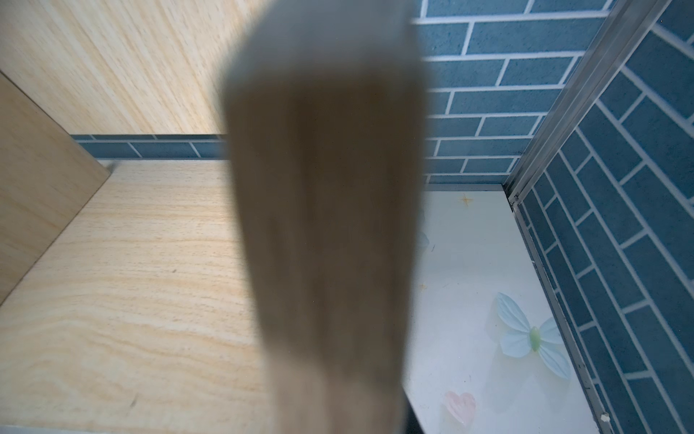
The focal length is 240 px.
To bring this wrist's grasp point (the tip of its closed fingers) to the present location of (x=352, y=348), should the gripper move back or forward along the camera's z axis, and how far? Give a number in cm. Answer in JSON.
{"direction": "back", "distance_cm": 3.4}

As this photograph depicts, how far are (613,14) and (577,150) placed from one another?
0.163 m

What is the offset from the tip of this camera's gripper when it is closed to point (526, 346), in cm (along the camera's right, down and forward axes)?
(25.3, 11.5, 24.9)

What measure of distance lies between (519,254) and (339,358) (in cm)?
46.9

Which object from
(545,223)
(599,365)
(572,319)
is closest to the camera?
(599,365)

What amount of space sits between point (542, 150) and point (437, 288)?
0.992 feet

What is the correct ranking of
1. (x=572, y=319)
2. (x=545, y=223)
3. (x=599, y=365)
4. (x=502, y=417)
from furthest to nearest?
1. (x=545, y=223)
2. (x=572, y=319)
3. (x=599, y=365)
4. (x=502, y=417)

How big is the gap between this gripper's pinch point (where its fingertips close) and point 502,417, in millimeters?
332

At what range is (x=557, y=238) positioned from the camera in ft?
1.393

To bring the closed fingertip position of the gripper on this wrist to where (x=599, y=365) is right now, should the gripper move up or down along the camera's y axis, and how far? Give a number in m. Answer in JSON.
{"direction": "down", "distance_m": 0.142}

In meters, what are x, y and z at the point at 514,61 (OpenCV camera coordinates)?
(0.238, -0.212, 0.346)

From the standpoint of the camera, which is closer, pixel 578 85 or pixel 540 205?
pixel 578 85

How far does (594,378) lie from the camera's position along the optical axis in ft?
1.161

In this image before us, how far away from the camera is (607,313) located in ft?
1.104

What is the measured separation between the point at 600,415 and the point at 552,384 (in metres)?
0.102

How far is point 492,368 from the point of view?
330 millimetres

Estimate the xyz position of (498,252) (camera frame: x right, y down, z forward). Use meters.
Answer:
(0.265, 0.051, 0.424)

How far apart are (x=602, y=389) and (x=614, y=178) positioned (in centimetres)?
27.6

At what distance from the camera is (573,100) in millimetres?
369

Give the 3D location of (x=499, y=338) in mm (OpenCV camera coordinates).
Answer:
(220, 157, 350)

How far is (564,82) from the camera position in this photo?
1.203 feet

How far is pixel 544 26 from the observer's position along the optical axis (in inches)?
12.34

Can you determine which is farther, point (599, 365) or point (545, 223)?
point (545, 223)

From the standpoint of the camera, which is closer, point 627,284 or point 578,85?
point 627,284

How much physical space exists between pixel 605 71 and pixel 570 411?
0.416 metres

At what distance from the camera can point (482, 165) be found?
49.6cm

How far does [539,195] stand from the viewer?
18.51 inches
